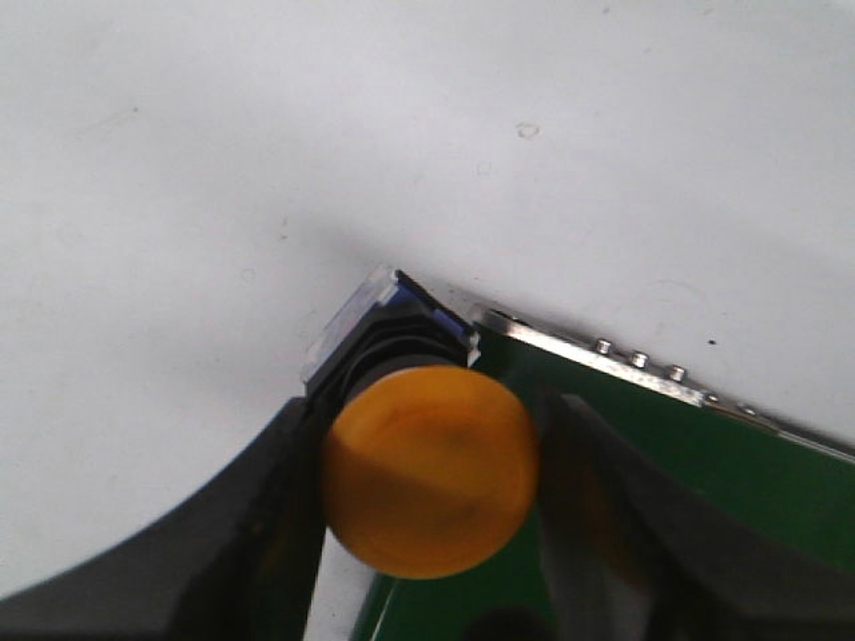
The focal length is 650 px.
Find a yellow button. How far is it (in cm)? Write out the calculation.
Pixel: (429, 472)
Edges: (322, 472), (536, 472)
Apparent span = 536 − 322 = 214 px
True span ≈ 3.6 cm
Distance = focal length × true span / apparent span = 650 × 3.6 / 214 = 10.9 cm
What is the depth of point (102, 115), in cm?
24.6
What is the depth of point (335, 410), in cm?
13.8
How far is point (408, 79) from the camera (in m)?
0.257
